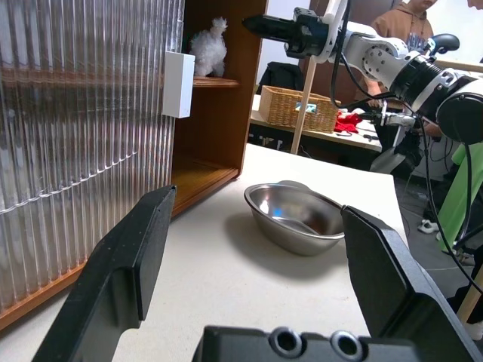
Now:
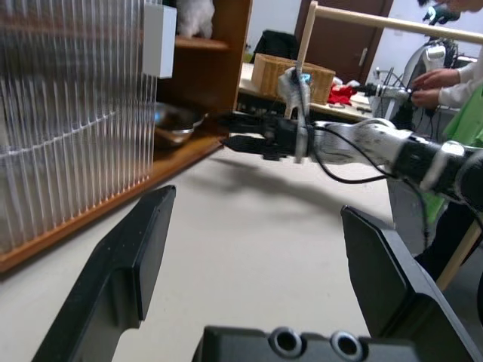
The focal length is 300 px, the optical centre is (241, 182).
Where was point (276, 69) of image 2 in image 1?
[283, 99]
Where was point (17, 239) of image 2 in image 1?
[42, 279]
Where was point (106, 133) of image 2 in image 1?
[128, 172]
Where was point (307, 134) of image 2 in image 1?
moved
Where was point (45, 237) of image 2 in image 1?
[68, 276]
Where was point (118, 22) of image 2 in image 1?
[142, 70]
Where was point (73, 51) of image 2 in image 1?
[102, 99]
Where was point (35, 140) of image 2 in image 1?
[63, 183]
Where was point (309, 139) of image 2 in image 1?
moved
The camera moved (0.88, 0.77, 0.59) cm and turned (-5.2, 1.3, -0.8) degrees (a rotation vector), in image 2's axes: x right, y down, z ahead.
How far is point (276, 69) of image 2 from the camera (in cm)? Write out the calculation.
Match in image 1: (283, 99)
Lens distortion: small
Corrected for the turn = (283, 99) rotated by (5.2, -1.3, 0.8) degrees = (279, 70)
Shift in x = 279 - 276 = 3 px, too small to triangulate
Depth ~ 118.2 cm
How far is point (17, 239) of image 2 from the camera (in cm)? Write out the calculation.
Match in image 1: (42, 279)
Lens distortion: small
Corrected for the turn = (42, 279) rotated by (5.2, -1.3, 0.8) degrees = (36, 248)
Shift in x = 36 - 17 = 19 px
Pixels from centre = 36 - 241 = -205 px
Depth = (focal length * move right - pixels from centre * move ahead) / shift = (300 * 0.88 - (-205) * 0.59) / 19 = (264 - (-120.95)) / 19 = 384.95 / 19 = 20.3 cm
